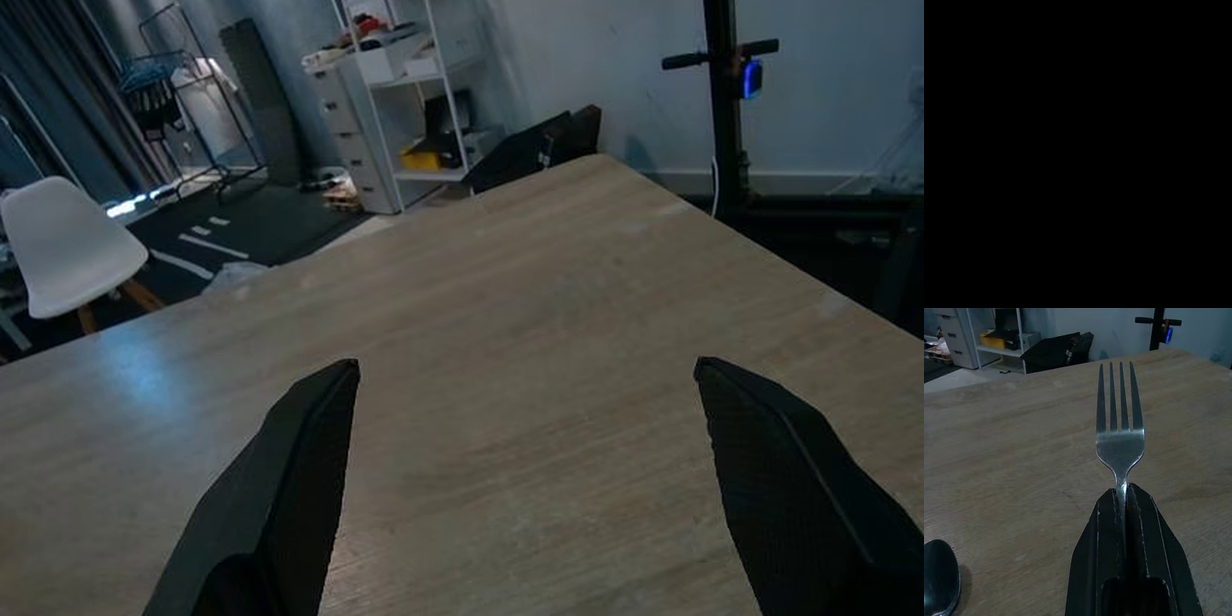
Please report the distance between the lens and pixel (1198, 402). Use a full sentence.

Pixel (1198, 402) lies at roughly 42.6 centimetres from the camera.

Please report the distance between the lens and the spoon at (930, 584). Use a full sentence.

The spoon at (930, 584) lies at roughly 19.4 centimetres from the camera.

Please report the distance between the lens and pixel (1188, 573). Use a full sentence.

Pixel (1188, 573) lies at roughly 6.5 centimetres from the camera.

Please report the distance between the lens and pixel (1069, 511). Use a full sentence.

Pixel (1069, 511) lies at roughly 26.4 centimetres from the camera.

